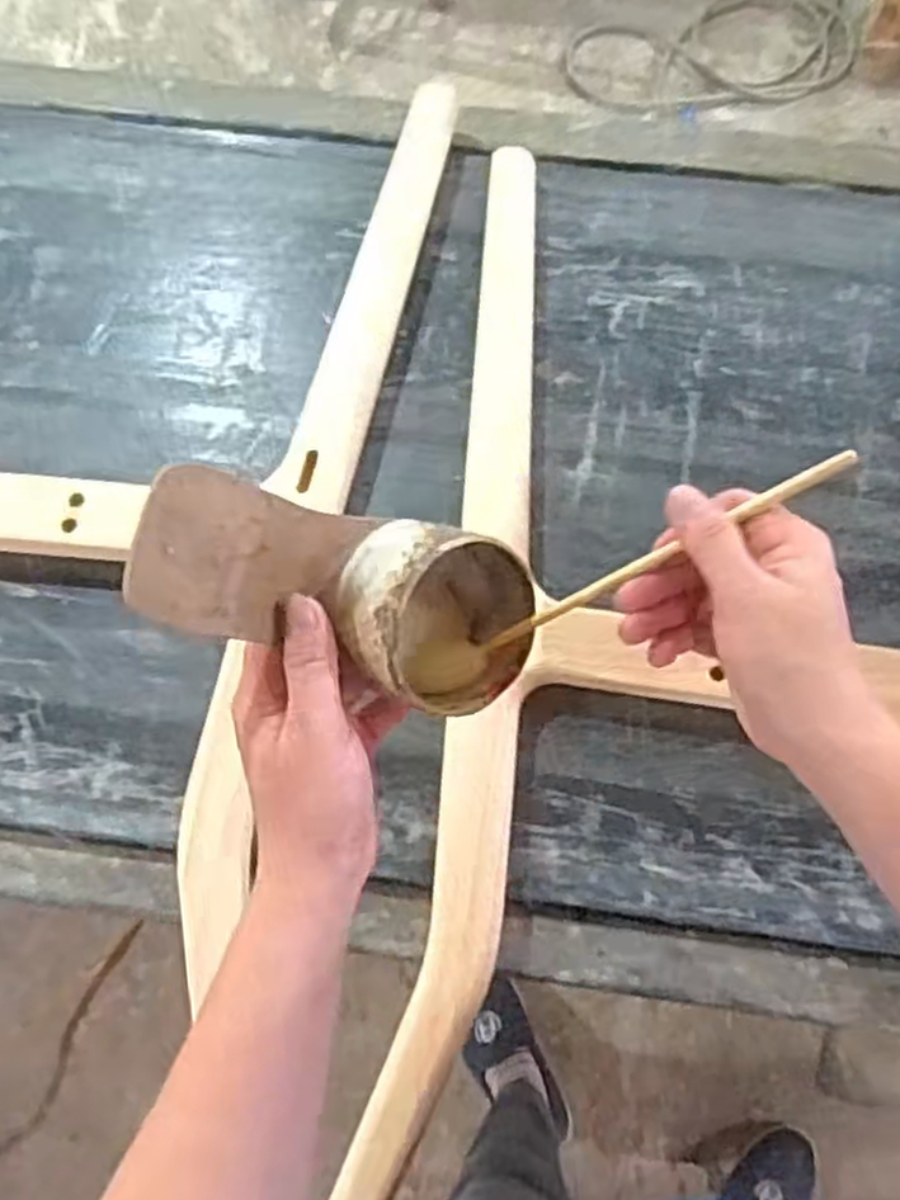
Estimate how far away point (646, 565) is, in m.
0.405
